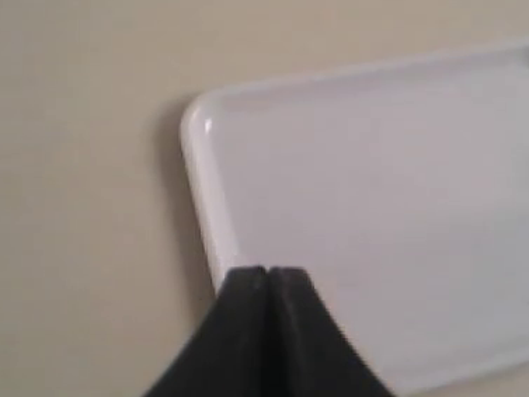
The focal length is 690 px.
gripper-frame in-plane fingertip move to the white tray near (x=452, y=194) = right by 108 mm, down by 104 mm
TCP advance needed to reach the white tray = 269 mm
